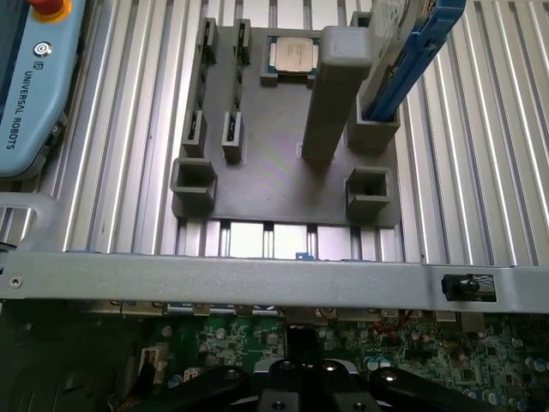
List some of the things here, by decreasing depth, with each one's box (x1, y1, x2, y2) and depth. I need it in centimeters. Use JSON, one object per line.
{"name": "CPU processor", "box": [267, 36, 320, 76], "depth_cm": 34.1}
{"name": "metal server chassis", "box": [0, 0, 549, 312], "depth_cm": 30.2}
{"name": "green circuit board", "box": [152, 313, 549, 411], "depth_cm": 25.3}
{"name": "blue hard drive caddy", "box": [363, 0, 466, 122], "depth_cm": 20.6}

